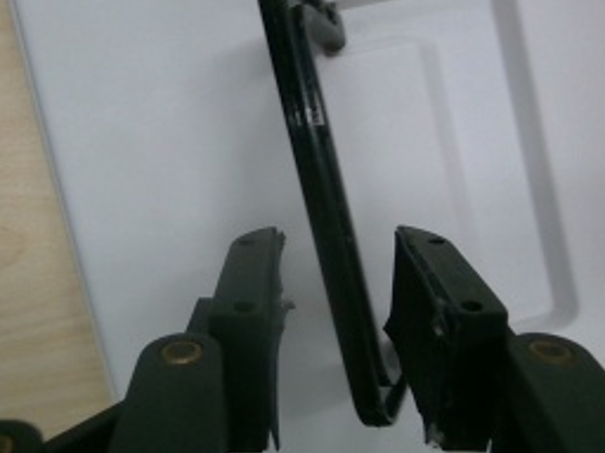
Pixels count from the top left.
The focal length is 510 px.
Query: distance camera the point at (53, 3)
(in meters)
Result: 0.16 m
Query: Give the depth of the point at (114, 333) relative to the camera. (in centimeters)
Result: 17 cm
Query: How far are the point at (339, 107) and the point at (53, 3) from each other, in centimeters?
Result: 10 cm
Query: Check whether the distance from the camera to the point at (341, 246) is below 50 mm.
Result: No
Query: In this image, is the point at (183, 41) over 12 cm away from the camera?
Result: Yes
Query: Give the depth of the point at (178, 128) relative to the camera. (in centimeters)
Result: 17 cm
